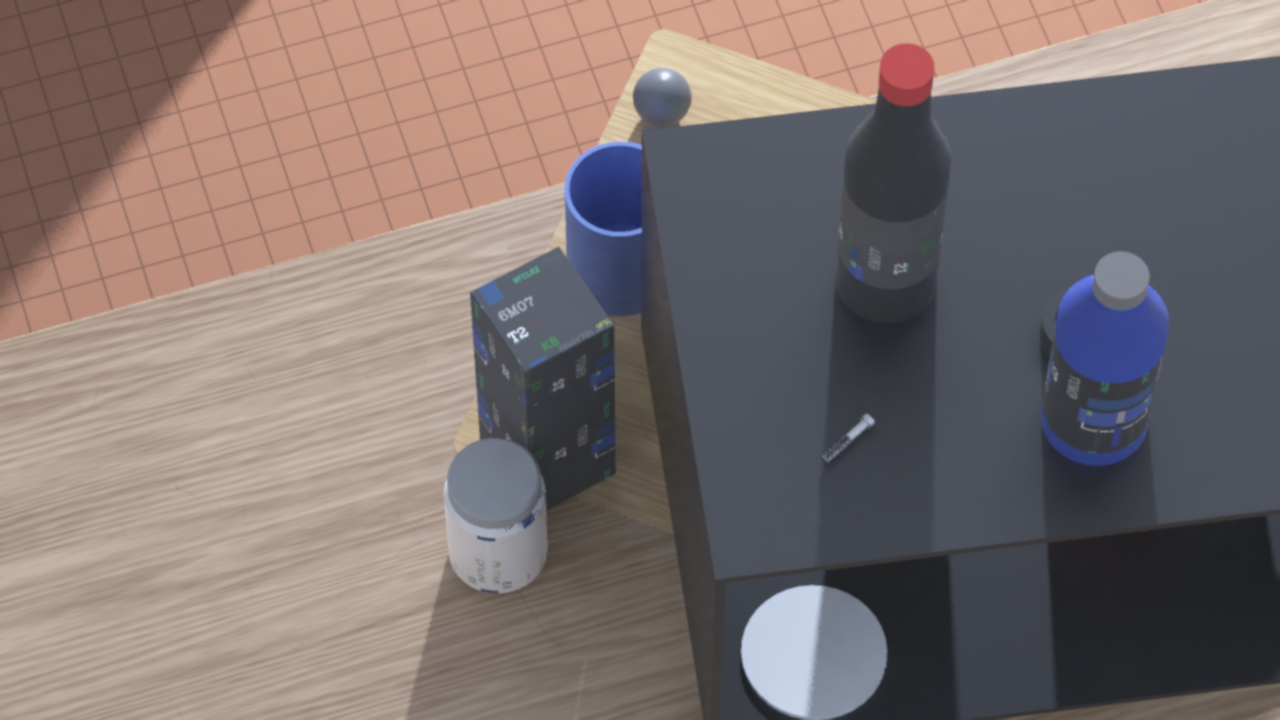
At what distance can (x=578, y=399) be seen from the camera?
267.6cm

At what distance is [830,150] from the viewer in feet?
8.598

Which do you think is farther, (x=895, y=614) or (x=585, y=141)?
(x=585, y=141)

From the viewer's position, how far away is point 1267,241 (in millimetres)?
2590

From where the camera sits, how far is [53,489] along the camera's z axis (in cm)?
278.6

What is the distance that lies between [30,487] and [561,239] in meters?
0.386

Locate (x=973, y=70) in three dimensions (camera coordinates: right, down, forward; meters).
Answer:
(0.226, -0.196, 2.943)

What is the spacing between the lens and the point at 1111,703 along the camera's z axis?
8.893 ft

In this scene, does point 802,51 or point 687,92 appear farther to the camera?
point 802,51

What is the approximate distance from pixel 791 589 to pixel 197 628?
0.375 metres

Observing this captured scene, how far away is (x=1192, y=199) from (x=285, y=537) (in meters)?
0.617

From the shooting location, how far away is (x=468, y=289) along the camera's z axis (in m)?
2.859

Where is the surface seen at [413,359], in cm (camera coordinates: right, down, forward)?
(-14.8, 0.0, 283.3)

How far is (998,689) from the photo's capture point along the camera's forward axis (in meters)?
2.711

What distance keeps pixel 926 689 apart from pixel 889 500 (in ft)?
0.798

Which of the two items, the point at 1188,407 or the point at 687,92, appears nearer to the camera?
the point at 1188,407

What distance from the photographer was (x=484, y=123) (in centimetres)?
375.1
